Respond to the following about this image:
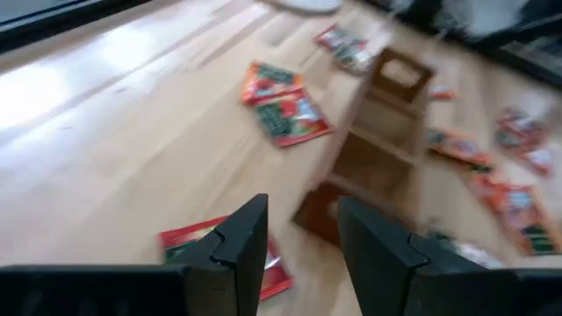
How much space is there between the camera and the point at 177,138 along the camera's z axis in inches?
10.10

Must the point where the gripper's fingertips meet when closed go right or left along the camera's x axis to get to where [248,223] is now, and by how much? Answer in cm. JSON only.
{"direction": "left", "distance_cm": 2.0}

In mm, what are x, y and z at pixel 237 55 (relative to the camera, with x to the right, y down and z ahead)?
(-58, -135, 364)

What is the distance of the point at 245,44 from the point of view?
1.265ft

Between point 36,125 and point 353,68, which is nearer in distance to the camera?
point 36,125

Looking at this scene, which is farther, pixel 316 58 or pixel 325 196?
pixel 316 58

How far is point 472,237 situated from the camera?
27.0 cm

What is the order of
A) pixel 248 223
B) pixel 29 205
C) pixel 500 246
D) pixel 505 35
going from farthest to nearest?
1. pixel 505 35
2. pixel 500 246
3. pixel 29 205
4. pixel 248 223

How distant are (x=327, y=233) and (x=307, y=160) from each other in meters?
0.082

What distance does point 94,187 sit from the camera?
0.208 meters

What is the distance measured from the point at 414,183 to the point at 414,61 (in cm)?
16.9

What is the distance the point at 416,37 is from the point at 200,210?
0.556 meters

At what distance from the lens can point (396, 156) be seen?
0.743ft

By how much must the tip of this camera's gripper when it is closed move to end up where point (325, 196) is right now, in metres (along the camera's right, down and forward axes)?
(0.019, 0.005, 0.083)

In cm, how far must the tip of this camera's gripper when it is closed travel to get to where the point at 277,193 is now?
13.8

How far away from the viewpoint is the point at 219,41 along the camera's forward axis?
37.4 centimetres

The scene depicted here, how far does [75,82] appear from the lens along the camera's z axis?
10.55 inches

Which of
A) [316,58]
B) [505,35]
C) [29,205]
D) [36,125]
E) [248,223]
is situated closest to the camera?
[248,223]

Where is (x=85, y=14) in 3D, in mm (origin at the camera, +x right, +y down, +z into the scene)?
(-231, -171, 329)

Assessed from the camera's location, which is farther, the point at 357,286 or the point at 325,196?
the point at 325,196

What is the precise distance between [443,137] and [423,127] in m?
0.096

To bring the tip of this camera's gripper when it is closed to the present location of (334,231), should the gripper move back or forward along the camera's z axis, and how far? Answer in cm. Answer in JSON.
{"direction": "forward", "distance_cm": 10.7}

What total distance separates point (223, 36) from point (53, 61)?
0.194 metres

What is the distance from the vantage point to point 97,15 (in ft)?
1.111

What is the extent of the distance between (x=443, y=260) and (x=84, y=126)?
0.901 feet

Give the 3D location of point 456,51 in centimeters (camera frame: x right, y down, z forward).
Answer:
(35.1, -22.2, 57.0)

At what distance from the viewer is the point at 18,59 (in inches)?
10.53
